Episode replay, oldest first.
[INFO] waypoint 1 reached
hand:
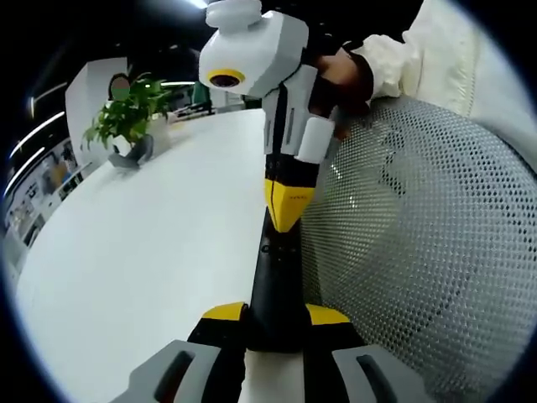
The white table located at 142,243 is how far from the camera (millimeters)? 174 mm
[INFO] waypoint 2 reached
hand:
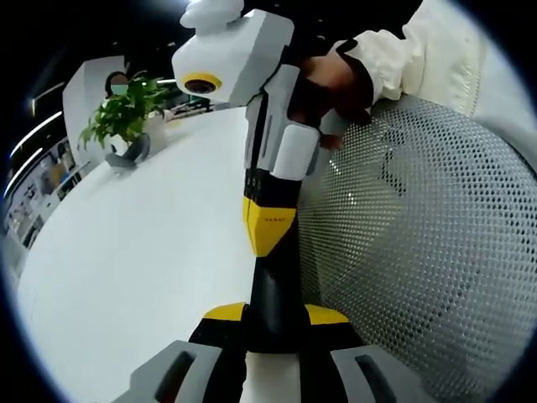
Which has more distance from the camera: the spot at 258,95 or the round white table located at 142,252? The round white table located at 142,252
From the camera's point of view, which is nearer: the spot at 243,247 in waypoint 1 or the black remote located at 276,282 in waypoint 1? The black remote located at 276,282 in waypoint 1
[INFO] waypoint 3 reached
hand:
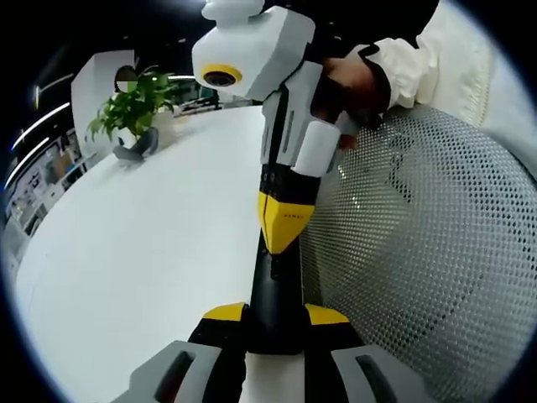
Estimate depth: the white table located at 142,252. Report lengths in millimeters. 160 mm
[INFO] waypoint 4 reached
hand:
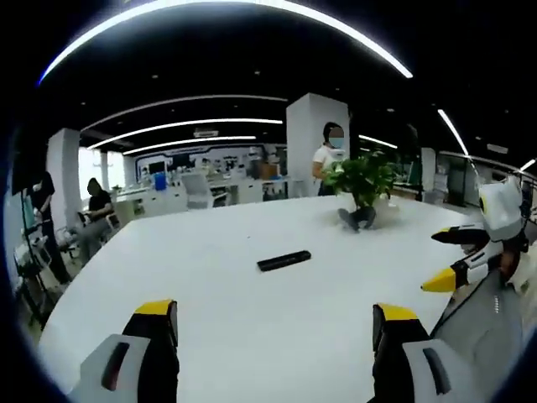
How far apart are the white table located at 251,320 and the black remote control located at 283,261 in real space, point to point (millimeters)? 204 mm
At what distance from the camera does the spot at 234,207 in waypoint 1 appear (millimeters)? 220 mm
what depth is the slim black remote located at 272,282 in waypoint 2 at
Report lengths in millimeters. 112 mm
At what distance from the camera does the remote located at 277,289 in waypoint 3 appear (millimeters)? 107 mm
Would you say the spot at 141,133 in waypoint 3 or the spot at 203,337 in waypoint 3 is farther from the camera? The spot at 141,133 in waypoint 3
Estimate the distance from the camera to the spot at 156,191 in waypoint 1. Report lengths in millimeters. 273 mm
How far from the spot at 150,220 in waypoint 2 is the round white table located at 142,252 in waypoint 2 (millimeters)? 61 mm
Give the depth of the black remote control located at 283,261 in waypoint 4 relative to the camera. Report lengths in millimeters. 453 mm
